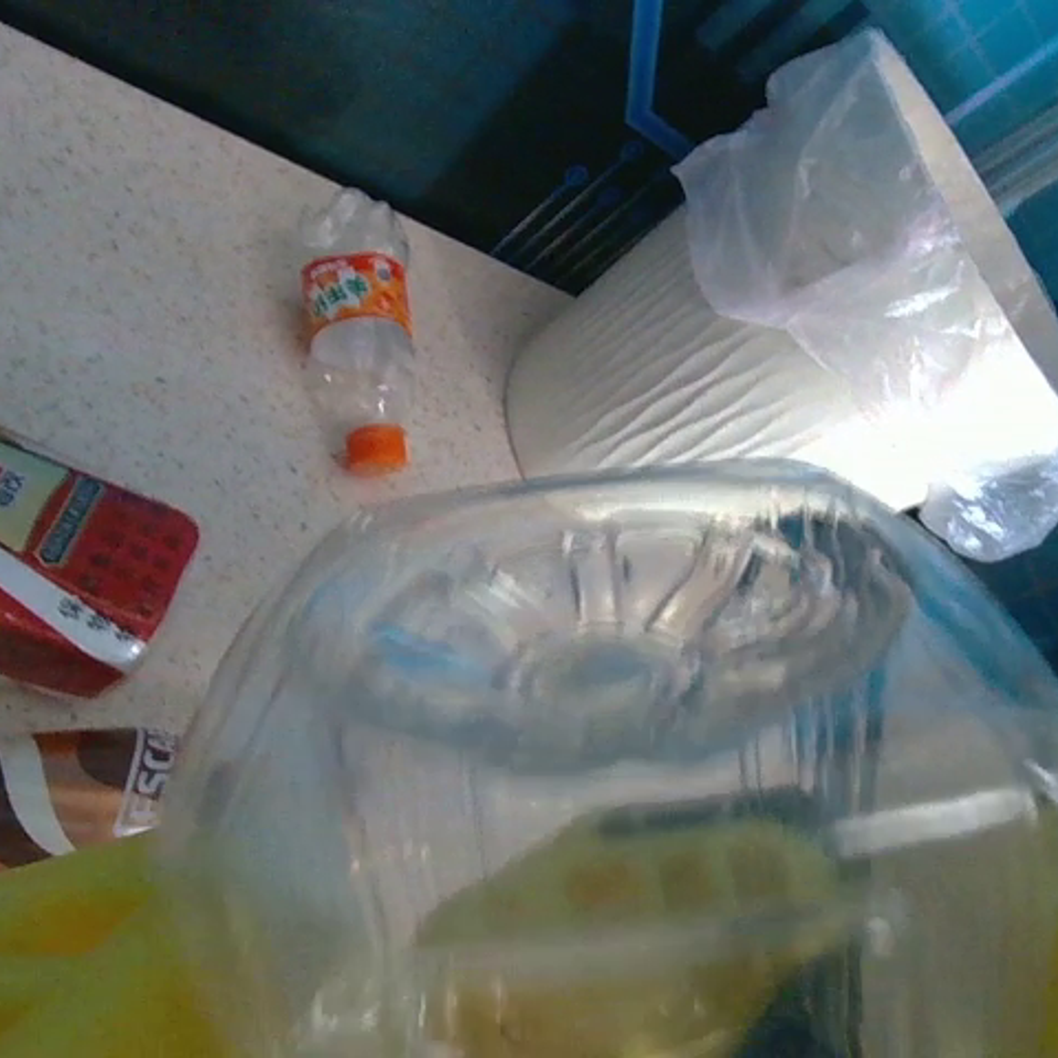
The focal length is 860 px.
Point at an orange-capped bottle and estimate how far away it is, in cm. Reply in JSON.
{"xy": [360, 331], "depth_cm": 43.8}
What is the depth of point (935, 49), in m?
0.588
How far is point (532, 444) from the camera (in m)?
0.561
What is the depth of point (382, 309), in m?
0.445
